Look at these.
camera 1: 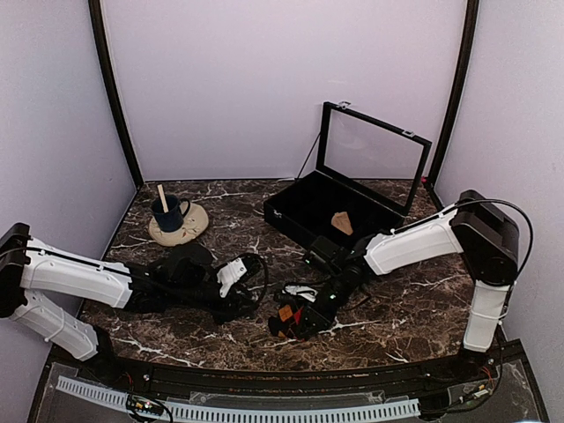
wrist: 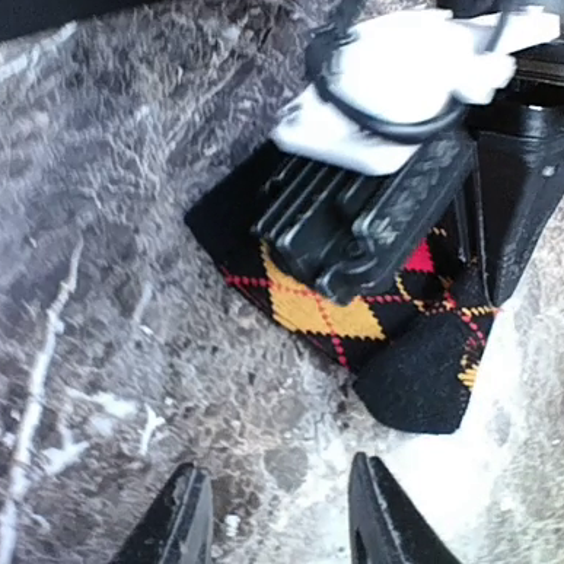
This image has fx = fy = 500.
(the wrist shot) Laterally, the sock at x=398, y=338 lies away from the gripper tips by 4cm right.
